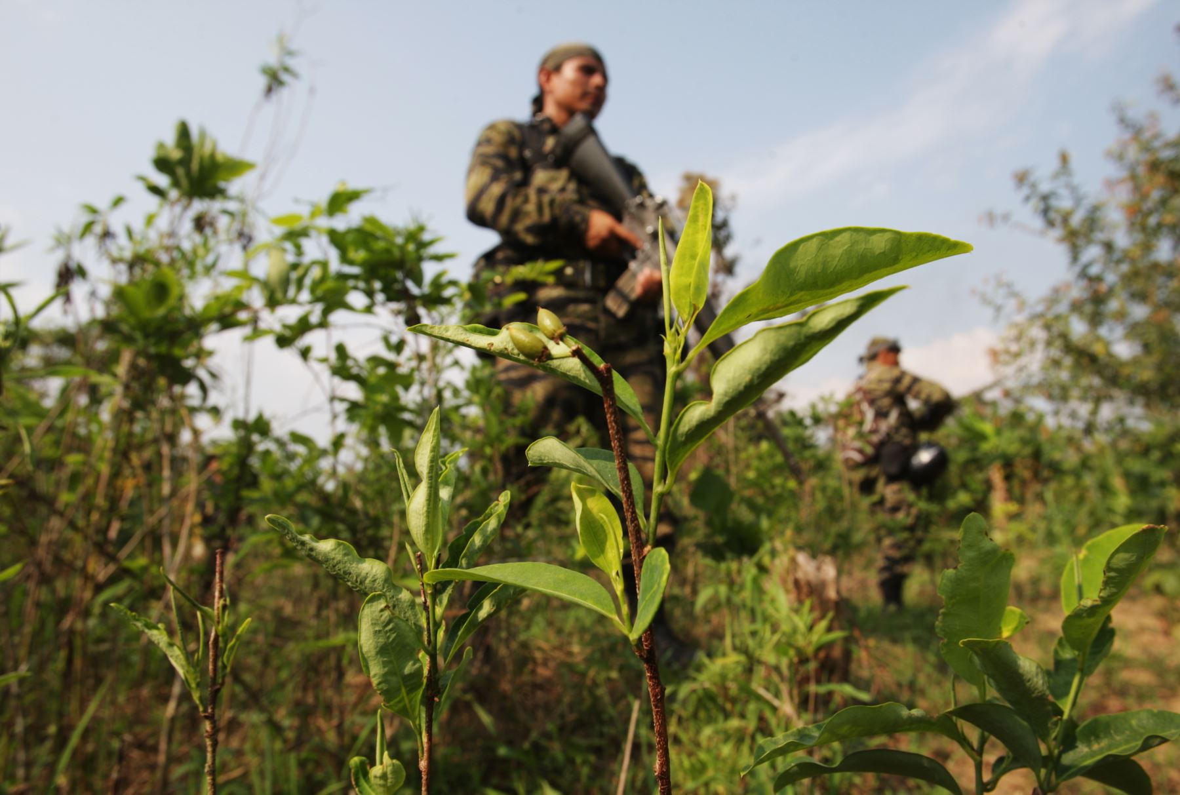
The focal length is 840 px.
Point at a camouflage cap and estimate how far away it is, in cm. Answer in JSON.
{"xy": [560, 59], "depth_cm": 215.5}
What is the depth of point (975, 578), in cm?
46.4
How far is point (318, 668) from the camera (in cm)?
129.9
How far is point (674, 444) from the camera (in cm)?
43.1
